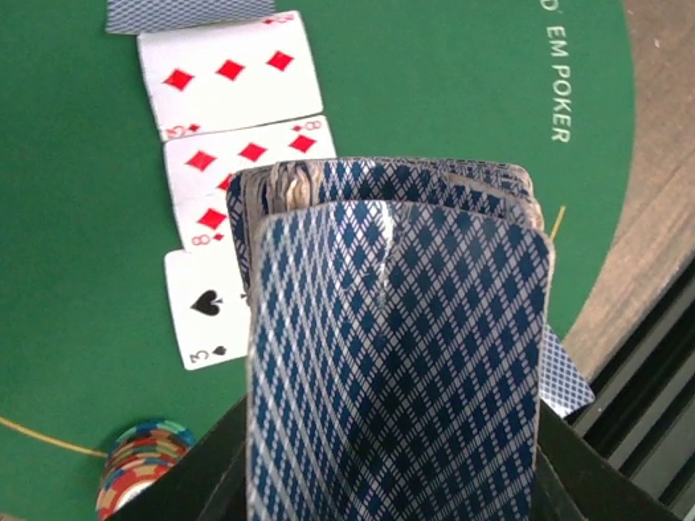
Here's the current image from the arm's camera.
Getting the fingertips onto the blue-checked playing card @ 399,312 requires moving 0.1 cm to the right, 2.6 cm up and 0.9 cm back.
Laterally, the spade card @ 211,314 lies away from the gripper tips by 8.9 cm to the left.
Along the tool axis, the spade card @ 211,314 sits beyond the tool tip by 14.4 cm.
